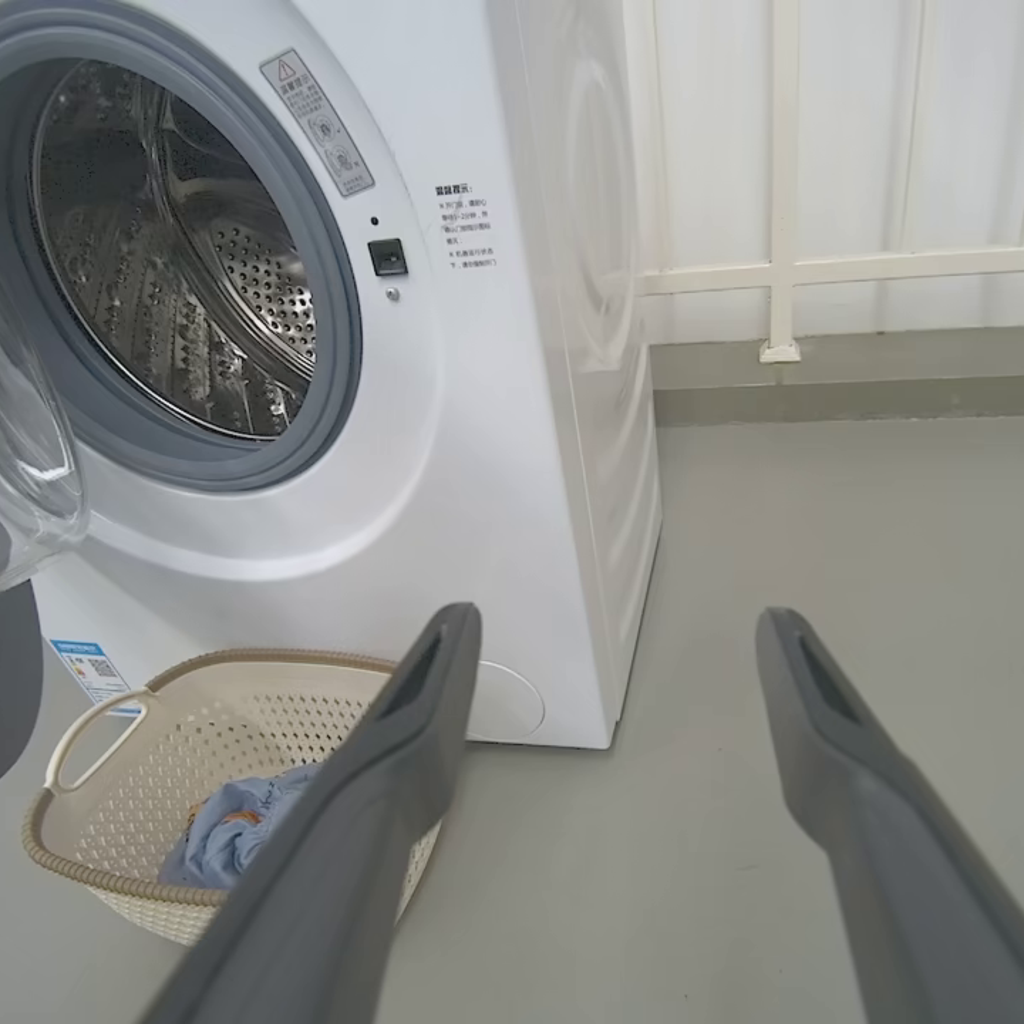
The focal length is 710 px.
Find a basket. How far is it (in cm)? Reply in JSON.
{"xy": [256, 733], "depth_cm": 64.0}
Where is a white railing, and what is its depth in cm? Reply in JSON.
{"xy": [967, 256], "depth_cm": 106.2}
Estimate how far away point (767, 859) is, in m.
0.524
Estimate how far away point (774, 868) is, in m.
0.517
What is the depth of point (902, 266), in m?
1.096
